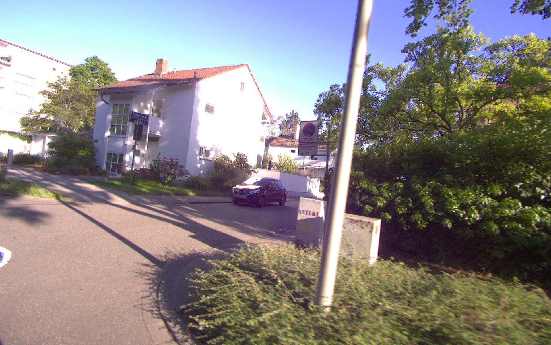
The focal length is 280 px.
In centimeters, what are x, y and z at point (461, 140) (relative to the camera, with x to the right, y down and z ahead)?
(468, -97, 718)

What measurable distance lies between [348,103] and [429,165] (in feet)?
18.1

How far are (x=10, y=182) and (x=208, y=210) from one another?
693cm

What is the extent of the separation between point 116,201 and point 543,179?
1175 centimetres

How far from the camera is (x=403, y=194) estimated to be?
6150 mm

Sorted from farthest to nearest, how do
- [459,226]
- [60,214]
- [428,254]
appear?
[60,214]
[428,254]
[459,226]

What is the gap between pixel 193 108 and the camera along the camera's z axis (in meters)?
17.9

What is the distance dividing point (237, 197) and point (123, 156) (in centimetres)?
992

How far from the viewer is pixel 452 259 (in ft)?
19.4

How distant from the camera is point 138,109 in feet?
62.8

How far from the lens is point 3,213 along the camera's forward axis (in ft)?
20.6

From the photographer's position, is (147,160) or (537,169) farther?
(147,160)

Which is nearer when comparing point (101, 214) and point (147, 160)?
point (101, 214)

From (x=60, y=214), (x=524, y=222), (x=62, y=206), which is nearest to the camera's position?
(x=524, y=222)

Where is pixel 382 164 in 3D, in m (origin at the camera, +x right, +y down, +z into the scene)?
(2.64, -0.37, 7.04)

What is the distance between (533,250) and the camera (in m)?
5.14

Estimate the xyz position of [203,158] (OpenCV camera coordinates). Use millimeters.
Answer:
(-4982, -1392, 19186)

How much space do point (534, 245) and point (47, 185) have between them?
15094 millimetres

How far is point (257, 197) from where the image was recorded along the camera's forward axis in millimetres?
13795

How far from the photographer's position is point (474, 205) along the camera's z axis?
18.1 ft

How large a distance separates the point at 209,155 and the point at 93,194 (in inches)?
379

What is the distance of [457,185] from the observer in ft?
19.6
